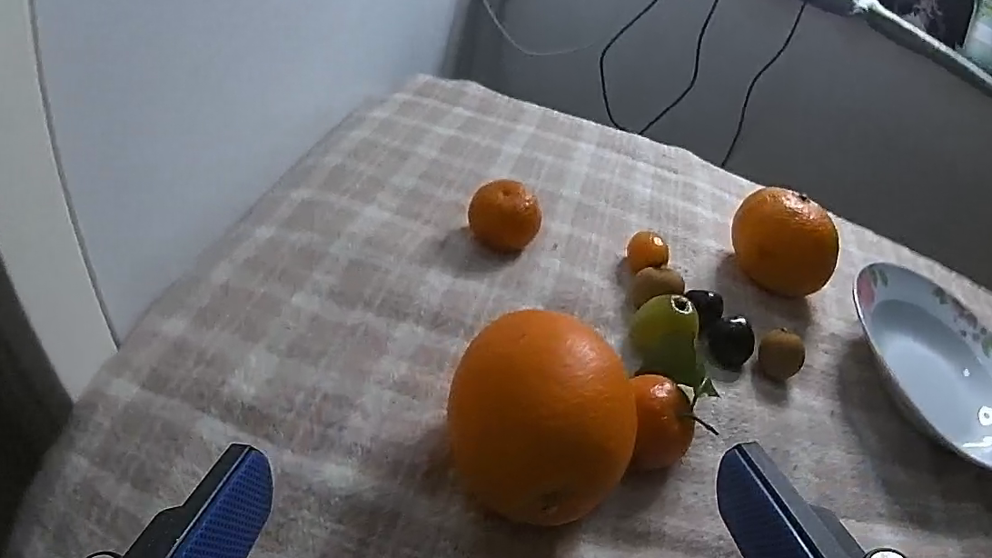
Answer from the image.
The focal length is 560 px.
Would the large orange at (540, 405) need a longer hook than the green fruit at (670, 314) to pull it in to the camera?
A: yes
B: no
B: no
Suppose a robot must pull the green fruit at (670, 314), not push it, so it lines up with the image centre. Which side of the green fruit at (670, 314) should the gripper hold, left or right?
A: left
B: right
A: left
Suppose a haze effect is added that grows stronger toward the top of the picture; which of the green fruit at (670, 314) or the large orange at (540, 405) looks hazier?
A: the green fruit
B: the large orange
A: the green fruit
